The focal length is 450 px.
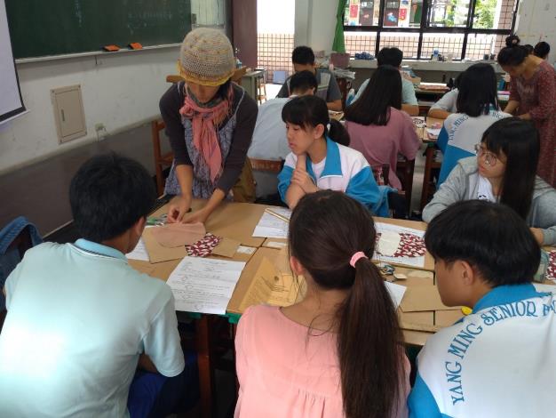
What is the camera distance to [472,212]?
3.43 feet

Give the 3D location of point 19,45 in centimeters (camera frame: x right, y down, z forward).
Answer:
(-172, -109, 297)

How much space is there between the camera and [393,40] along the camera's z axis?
7.38 metres

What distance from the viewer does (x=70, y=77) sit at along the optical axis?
3.51 m

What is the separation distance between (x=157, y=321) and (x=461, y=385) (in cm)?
66

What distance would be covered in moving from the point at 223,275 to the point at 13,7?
2.56 m

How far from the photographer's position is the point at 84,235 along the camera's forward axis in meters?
1.07

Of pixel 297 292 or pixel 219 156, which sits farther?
pixel 219 156

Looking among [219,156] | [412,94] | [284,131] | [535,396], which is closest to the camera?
[535,396]

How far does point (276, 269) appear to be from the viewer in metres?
1.50

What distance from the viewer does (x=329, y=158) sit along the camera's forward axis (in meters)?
1.96

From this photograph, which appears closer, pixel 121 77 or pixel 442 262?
pixel 442 262

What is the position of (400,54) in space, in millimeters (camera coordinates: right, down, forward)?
(1094, -1380, 3996)

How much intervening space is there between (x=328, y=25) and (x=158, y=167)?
16.3ft

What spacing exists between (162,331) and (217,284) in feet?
1.18

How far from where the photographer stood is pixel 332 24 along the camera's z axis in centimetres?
719

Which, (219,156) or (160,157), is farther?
(160,157)

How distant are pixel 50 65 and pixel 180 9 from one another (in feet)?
7.14

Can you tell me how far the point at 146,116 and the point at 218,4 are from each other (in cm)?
230

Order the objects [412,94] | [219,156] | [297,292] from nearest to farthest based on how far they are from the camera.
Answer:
[297,292] → [219,156] → [412,94]

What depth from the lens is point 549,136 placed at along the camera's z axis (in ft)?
11.4

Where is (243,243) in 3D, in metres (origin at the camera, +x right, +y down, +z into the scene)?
(-0.13, 0.13, 1.68)

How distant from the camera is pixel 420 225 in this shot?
183cm
